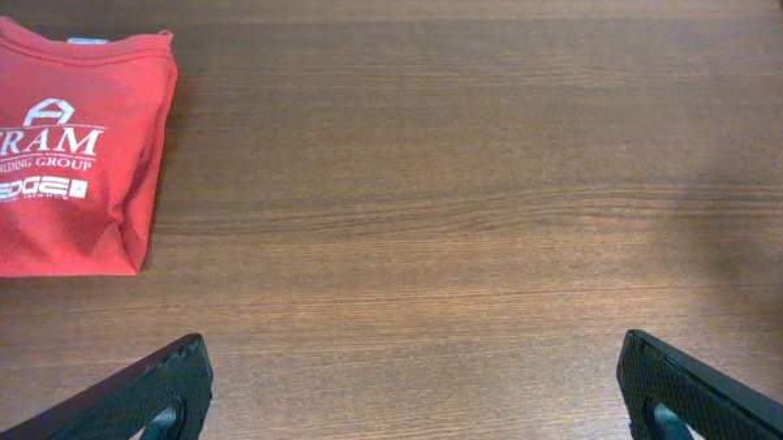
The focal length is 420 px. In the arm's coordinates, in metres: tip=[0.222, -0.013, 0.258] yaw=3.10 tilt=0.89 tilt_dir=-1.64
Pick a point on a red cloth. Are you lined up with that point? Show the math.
Red cloth: pixel (85, 93)
Where the gripper would land if lowered straight down: (403, 389)
Offset right in the image ≈ -0.296 m
Offset up in the image ≈ 0.242 m
Image right, in the arm's axes = (cos(yaw), sin(yaw)) = (cos(3.10), sin(3.10)) = (-0.999, 0.042)
Image up, in the arm's axes = (-sin(yaw), cos(yaw)) = (-0.042, -0.999)
Move = offset right × image right + offset up × image up = -0.296 × (-0.999, 0.042) + 0.242 × (-0.042, -0.999) = (0.286, -0.254) m
New position = tip + move = (0.222, -0.013) + (0.286, -0.254) = (0.508, -0.267) m
Distance to move = √(0.286² + (-0.254)²) = 0.383 m
Lined up (within 0.02 m)? 0.383 ≥ 0.02, so no
